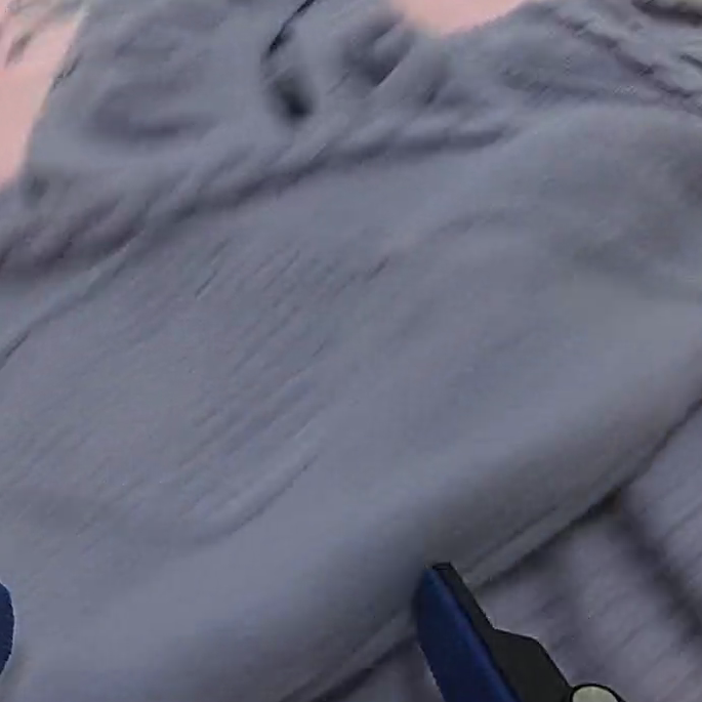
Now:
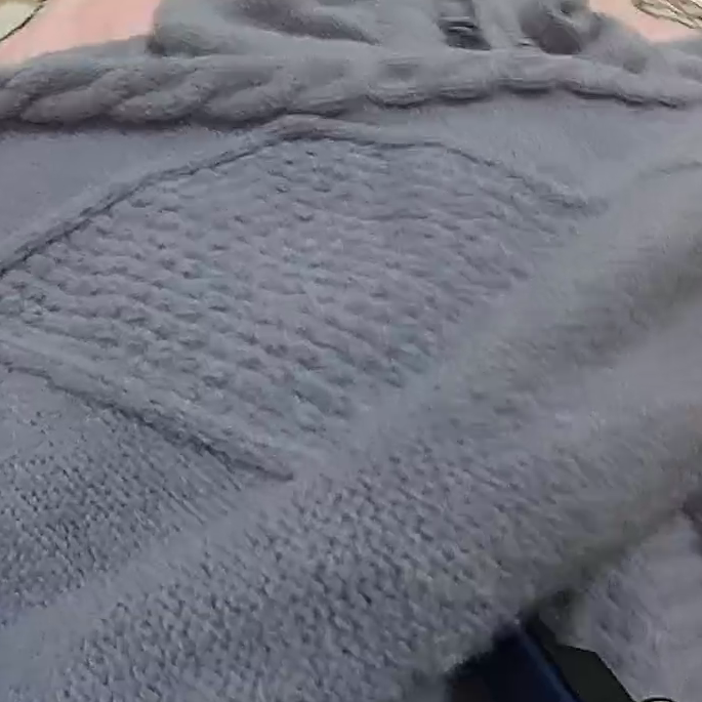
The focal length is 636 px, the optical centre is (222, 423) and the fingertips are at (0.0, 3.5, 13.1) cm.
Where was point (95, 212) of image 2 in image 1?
[6, 354]
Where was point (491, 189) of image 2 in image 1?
[310, 264]
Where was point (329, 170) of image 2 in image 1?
[178, 277]
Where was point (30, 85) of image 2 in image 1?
out of view
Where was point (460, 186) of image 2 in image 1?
[285, 267]
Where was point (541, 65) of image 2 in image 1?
[327, 138]
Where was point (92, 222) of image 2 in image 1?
[5, 363]
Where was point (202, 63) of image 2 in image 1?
[61, 206]
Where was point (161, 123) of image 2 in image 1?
[41, 266]
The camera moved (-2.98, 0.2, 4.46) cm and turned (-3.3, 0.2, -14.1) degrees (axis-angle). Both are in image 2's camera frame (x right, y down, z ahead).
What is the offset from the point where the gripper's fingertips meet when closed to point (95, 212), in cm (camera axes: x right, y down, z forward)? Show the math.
Same point in image 1: (6, 354)
Lens distortion: too large to triangulate
Estimated depth ≈ 13.8 cm
Right of the camera ≈ -2.9 cm
Down from the camera ≈ -4.8 cm
Offset = (right, down, depth) - fingertips = (-2.9, -4.8, 13.8) - (0.0, 3.5, 13.1) = (-2.9, -8.3, 0.7) cm
Would closing now pinch that exact spot? no
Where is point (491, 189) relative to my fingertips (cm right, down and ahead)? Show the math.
Same point in image 1: (310, 264)
Lens distortion: too large to triangulate
Estimated depth ≈ 13.6 cm
Right of the camera ≈ 6.5 cm
Down from the camera ≈ -5.7 cm
Offset = (right, down, depth) - fingertips = (6.5, -5.7, 13.6) - (0.0, 3.5, 13.1) = (6.5, -9.2, 0.5) cm
Would closing now pinch that exact spot? no
